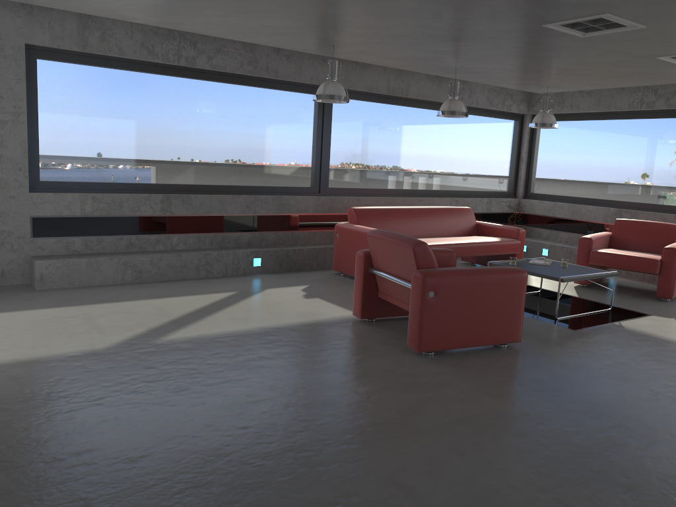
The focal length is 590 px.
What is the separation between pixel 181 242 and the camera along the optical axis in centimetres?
711

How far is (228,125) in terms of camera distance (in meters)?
7.37

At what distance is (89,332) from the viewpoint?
15.4 ft

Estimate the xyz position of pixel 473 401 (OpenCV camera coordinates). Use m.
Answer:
(0.87, 0.94, 3.74)

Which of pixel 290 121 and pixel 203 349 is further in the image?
pixel 290 121

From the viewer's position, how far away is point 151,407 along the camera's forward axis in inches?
133

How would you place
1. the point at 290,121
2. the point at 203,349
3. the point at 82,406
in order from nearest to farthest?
the point at 82,406
the point at 203,349
the point at 290,121

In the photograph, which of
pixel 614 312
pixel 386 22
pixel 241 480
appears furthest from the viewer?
pixel 614 312

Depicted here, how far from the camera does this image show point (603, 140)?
942 cm

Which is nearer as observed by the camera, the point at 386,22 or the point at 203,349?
the point at 203,349

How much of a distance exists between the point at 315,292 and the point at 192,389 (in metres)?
2.99

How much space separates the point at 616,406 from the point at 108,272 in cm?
507

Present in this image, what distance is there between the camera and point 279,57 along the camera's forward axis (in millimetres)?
7455

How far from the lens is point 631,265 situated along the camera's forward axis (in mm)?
7178

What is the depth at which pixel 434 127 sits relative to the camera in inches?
368

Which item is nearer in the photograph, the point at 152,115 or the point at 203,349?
the point at 203,349

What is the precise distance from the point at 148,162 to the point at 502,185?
6294 millimetres

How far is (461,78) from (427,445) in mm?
5879

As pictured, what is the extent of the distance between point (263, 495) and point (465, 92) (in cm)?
809

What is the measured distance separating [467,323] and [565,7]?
2439mm

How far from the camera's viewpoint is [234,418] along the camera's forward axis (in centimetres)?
331

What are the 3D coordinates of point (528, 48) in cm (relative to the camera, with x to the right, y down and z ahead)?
(185, -199, 568)

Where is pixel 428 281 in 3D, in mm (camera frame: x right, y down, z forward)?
(686, 212, 4426)
